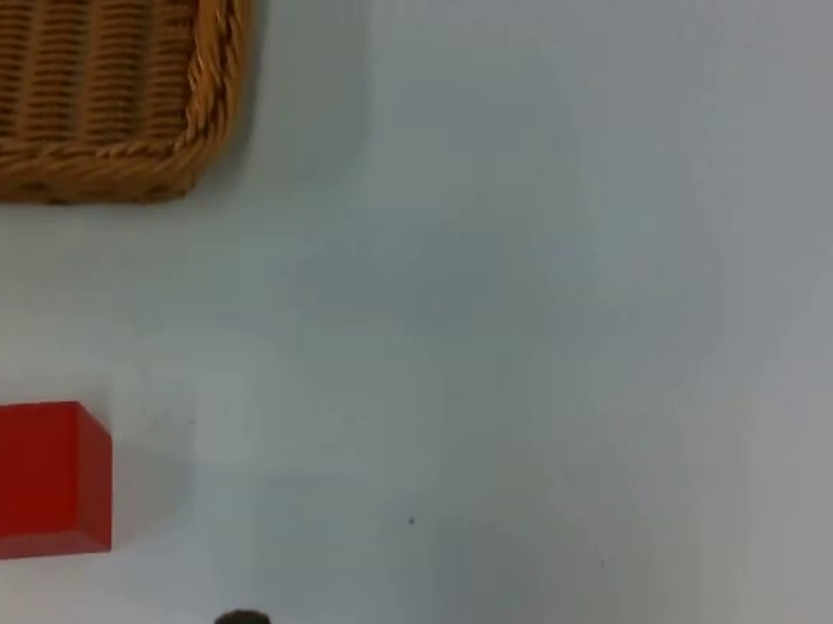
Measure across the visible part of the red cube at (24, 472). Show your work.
True span ~ 6.0 cm
Endpoints: (24, 403), (24, 557)
Span in the image = 557 - 403 = 154 px
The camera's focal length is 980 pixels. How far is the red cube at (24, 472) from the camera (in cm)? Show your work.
Distance = focal length * true span / span in the image = 980 * 6.0 / 154 = 38.2 cm
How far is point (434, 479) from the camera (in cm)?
39.6
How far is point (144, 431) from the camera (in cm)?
40.9
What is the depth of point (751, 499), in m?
0.388
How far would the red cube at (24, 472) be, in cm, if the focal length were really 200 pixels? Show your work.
Distance = focal length * true span / span in the image = 200 * 6.0 / 154 = 7.8 cm
